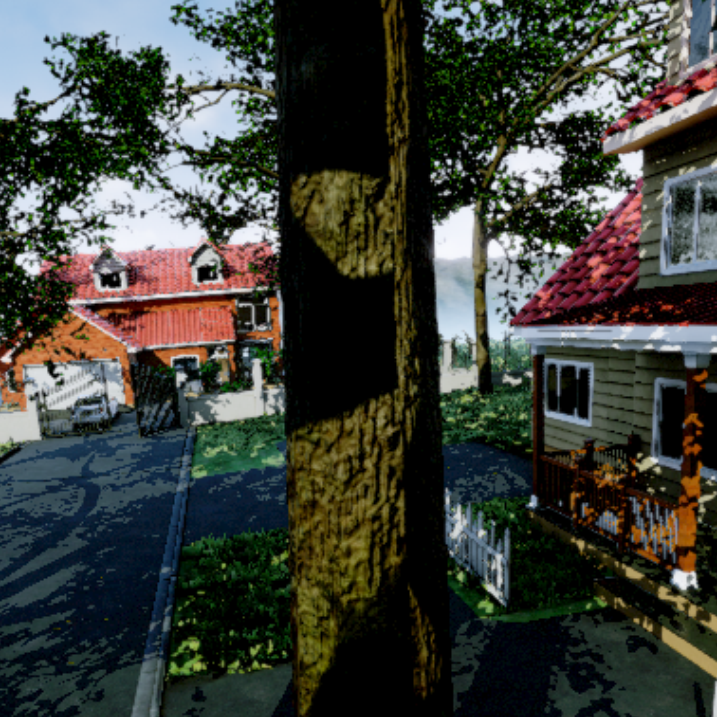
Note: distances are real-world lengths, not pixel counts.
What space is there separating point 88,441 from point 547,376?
1717 cm

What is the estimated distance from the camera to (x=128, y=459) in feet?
62.1

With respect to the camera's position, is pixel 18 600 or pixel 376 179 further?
pixel 18 600

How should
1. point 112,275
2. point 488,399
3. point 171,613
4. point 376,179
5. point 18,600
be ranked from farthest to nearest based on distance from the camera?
1. point 112,275
2. point 488,399
3. point 18,600
4. point 171,613
5. point 376,179

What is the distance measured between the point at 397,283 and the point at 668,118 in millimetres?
8706

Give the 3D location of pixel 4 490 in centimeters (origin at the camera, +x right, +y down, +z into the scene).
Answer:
(-1001, 370, 1562)

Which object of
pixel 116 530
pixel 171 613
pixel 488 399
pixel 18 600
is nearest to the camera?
pixel 171 613

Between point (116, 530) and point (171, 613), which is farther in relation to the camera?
point (116, 530)

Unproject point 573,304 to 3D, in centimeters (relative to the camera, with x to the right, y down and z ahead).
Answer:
(449, -103, 1411)

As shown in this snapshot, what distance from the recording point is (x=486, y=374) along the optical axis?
2624cm

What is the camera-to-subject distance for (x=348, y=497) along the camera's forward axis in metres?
2.48

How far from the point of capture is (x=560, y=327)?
9508 millimetres

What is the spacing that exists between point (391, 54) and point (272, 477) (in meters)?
13.8

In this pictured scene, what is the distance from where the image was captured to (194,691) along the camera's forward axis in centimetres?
624

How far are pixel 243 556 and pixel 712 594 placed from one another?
673cm

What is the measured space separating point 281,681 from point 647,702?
12.1 feet

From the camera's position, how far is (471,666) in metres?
6.59

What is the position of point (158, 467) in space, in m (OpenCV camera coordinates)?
(-6.15, 3.35, 17.64)

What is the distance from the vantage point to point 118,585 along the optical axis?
30.1ft

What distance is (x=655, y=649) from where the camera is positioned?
6832 mm

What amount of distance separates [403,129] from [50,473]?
1831 cm

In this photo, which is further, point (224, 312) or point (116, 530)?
point (224, 312)

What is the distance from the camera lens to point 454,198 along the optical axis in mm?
28635
